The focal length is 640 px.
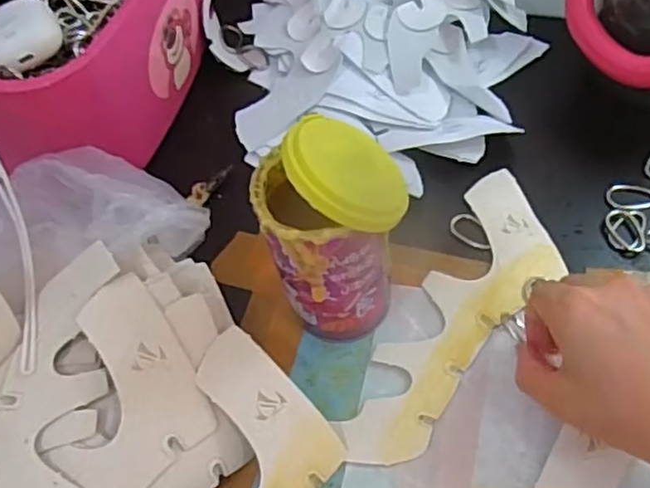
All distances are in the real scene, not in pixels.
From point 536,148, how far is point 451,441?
0.23 meters

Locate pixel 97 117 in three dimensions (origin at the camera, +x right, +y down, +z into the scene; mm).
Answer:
(-148, -82, 439)

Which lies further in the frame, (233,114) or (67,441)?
(233,114)

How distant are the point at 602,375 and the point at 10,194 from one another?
329mm

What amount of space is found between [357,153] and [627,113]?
0.884 feet

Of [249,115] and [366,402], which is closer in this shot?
[366,402]

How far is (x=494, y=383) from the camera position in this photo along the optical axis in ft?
1.21

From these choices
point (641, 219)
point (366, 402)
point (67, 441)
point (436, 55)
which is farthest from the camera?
point (436, 55)

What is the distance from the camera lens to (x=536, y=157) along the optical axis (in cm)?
46.9

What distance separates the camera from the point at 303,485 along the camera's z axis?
34.5 cm

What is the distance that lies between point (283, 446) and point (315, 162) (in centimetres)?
15.8

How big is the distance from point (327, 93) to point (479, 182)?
0.436 ft

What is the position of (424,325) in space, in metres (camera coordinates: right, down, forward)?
(0.063, 0.051, 0.397)

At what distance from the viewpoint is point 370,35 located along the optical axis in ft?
1.63

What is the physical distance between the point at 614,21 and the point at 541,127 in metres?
0.09

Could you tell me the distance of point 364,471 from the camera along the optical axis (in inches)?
14.03

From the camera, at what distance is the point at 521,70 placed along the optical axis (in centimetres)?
50.9

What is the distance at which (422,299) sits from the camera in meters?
0.41

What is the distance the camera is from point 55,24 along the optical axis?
410 millimetres

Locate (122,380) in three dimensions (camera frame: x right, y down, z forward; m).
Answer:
(-0.105, 0.071, 0.339)

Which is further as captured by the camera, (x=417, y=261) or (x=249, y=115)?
(x=249, y=115)

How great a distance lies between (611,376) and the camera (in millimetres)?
278

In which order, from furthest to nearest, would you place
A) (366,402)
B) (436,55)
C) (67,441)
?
(436,55), (366,402), (67,441)
